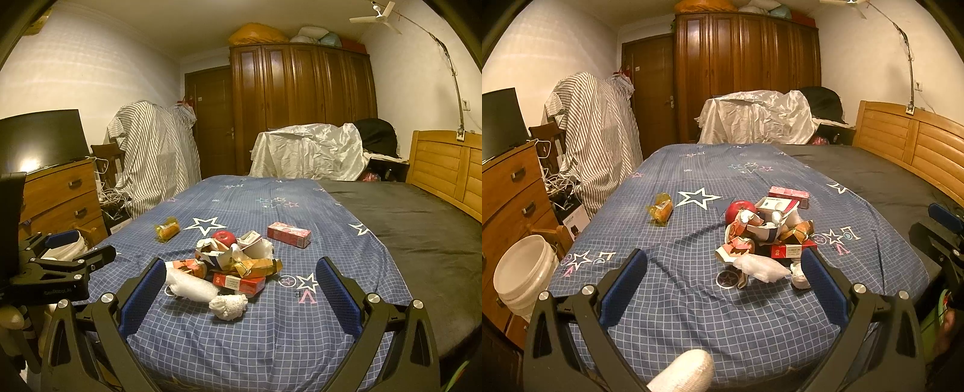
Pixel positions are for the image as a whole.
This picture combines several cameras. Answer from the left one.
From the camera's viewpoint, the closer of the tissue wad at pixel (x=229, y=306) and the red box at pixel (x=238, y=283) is the tissue wad.
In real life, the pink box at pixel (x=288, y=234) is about 13.2 cm long.
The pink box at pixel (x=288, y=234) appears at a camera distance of 50.8 cm.
